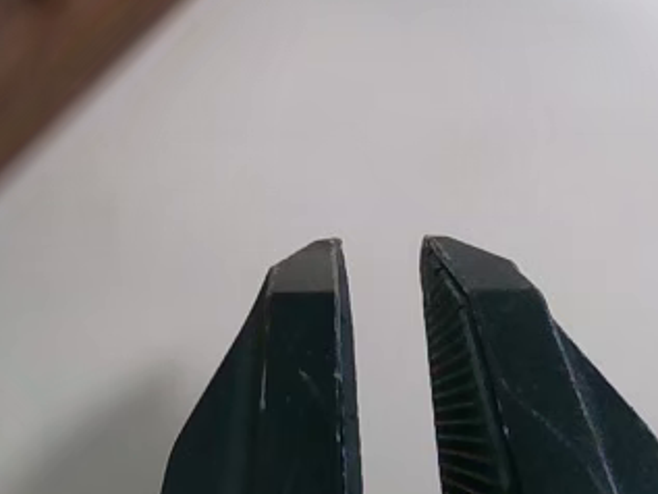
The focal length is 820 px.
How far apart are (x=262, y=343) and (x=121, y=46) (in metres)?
0.12

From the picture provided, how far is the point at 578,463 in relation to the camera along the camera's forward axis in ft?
0.21

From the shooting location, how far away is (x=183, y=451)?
6.9 centimetres

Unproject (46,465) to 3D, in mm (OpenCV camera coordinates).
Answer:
(-40, 31, 117)

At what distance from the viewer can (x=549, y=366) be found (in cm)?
7.3

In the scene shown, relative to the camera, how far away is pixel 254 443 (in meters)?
0.07

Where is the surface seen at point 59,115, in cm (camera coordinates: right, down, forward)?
(-5.4, -2.7, 16.1)

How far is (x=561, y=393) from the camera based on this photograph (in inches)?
2.77

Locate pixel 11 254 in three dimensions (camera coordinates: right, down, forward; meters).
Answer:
(-0.055, 0.001, 0.140)

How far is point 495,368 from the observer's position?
72 mm

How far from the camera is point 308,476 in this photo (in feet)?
0.21

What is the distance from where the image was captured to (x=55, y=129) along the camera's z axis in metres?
0.16

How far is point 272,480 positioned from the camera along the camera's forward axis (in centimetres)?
6.3

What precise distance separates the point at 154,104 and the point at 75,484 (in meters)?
0.08
